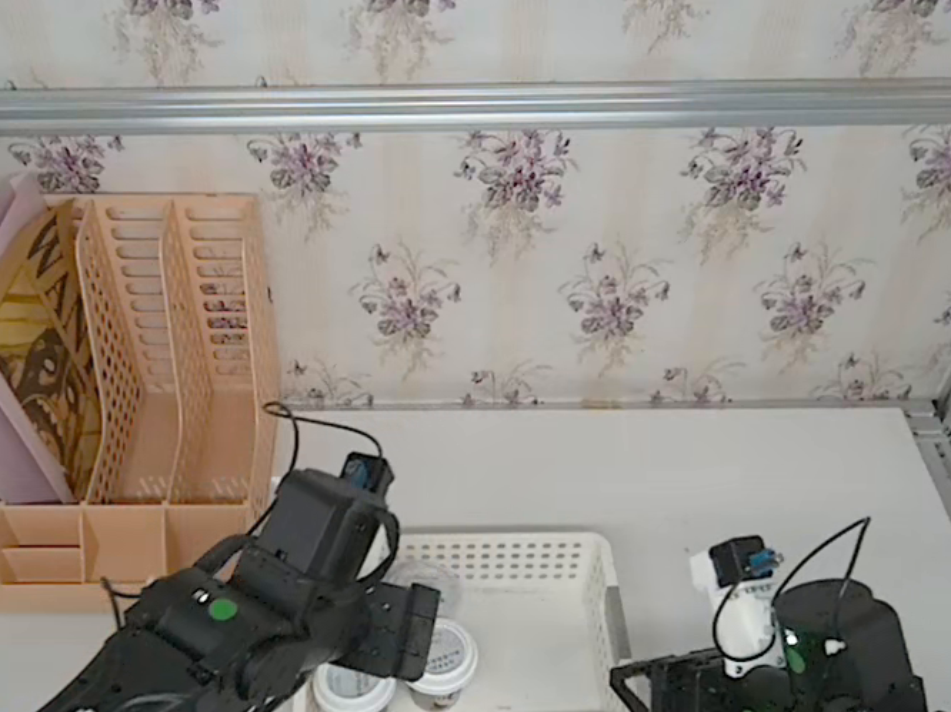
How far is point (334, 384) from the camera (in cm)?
124.8
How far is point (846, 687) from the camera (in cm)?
60.3
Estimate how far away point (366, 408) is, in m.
1.27
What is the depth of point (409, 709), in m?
0.97
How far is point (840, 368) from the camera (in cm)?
125.1
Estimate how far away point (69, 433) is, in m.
1.05
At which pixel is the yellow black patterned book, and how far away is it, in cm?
(59, 400), 103.3 cm
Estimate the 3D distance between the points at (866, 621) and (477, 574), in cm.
49.5
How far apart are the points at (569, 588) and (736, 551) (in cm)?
36.3
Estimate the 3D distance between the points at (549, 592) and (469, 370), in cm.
32.1
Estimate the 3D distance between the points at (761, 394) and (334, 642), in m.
0.80
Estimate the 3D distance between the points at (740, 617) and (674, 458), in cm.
46.9
